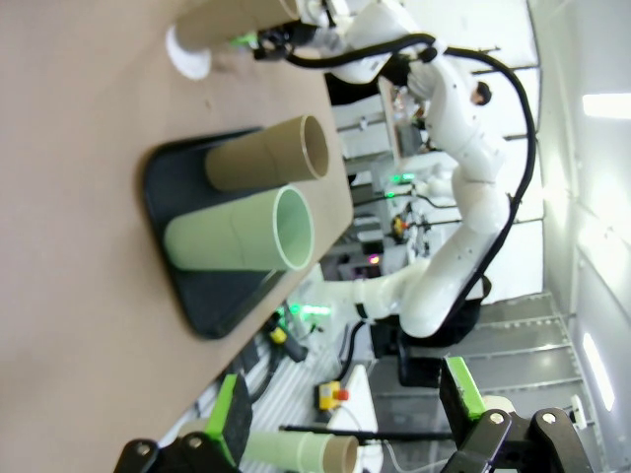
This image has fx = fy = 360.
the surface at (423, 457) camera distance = 250 cm
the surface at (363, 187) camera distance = 242 cm
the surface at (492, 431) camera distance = 8 cm
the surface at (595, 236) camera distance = 291 cm
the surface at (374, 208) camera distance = 234 cm
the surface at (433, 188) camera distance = 216 cm
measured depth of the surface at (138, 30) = 36 cm
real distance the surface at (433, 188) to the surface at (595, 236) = 230 cm
